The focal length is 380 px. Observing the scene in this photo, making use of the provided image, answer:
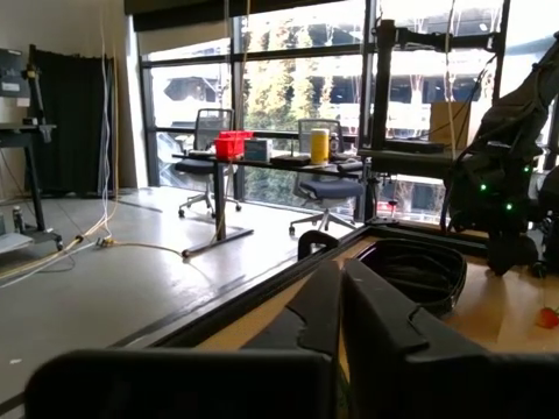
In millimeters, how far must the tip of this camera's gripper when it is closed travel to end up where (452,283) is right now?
467

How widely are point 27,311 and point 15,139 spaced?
139.8 cm

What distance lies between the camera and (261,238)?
3183 millimetres

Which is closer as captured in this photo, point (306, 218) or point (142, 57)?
point (306, 218)

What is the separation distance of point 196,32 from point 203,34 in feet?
0.318

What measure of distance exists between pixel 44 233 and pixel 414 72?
3127mm

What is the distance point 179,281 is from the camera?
7.875 feet

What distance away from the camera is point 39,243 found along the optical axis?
287.1 centimetres

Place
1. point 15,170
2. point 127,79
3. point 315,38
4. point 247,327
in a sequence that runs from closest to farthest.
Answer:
point 247,327, point 315,38, point 15,170, point 127,79

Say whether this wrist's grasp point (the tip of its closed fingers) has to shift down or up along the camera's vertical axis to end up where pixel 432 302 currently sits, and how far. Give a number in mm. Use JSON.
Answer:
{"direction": "down", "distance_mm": 93}

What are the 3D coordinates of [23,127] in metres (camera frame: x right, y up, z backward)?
(-1.853, 0.596, -2.865)

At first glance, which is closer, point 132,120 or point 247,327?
point 247,327

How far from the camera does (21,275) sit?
8.192 feet

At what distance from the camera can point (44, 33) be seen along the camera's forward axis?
3962 mm

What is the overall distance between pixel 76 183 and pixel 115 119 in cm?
83.1

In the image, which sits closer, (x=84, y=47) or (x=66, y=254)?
(x=66, y=254)

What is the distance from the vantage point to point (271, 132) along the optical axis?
375.7 cm

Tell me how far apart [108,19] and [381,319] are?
16.601ft

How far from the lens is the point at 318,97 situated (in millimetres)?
3473

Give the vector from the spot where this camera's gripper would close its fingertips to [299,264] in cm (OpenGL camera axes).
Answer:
(1.7, -7.3, -52.3)

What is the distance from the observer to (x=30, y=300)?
2.173 meters

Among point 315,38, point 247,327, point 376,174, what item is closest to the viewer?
point 247,327

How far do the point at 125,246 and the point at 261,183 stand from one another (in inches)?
57.58

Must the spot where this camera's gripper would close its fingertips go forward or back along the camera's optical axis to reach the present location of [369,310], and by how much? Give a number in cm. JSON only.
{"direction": "back", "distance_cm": 3.7}

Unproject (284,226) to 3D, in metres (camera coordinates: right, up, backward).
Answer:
(0.057, -0.158, -3.504)

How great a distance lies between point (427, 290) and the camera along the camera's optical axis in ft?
1.506

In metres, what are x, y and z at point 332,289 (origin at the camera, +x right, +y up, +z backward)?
(0.012, -0.017, -0.081)
